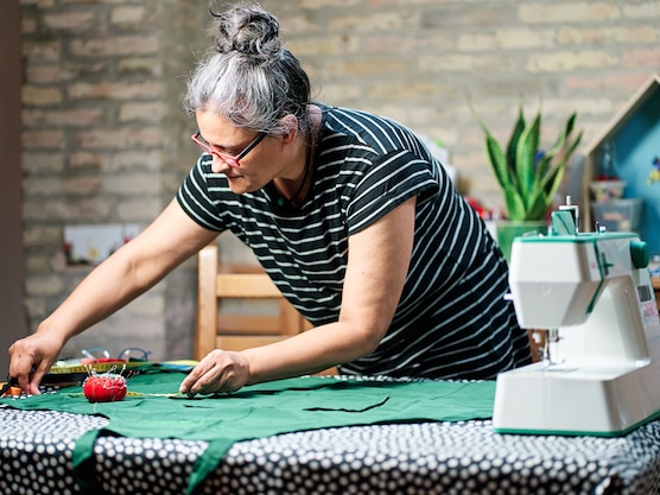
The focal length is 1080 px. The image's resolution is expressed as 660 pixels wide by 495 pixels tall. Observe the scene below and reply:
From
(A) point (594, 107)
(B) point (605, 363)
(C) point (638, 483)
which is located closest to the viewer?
(C) point (638, 483)

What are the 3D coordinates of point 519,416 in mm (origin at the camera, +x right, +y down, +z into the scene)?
(265, 236, 1517)

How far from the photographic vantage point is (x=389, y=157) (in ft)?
6.48

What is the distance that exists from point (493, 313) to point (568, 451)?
34.2 inches

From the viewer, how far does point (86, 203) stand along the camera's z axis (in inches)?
172

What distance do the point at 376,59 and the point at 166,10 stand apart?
0.88 metres

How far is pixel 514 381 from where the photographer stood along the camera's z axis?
5.06ft

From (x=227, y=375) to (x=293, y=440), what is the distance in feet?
1.11

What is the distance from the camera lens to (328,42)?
454 cm

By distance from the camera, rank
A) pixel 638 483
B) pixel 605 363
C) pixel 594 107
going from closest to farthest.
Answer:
pixel 638 483
pixel 605 363
pixel 594 107

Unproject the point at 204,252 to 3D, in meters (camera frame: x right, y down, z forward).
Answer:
(-0.36, 0.01, 3.06)

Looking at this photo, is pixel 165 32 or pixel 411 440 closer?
pixel 411 440

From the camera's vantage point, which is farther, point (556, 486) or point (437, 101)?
point (437, 101)

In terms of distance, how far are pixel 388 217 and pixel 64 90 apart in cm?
281

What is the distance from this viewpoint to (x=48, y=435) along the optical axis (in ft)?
5.12

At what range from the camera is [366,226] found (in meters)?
1.92

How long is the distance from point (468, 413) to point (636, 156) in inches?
113

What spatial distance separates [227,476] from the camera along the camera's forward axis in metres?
1.44

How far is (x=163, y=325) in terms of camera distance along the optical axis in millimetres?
4268

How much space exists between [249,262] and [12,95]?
1.20m

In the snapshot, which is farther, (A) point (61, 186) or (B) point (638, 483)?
(A) point (61, 186)

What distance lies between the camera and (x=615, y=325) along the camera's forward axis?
1.66 metres

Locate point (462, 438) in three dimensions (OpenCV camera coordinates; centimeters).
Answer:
(18, 26, 149)
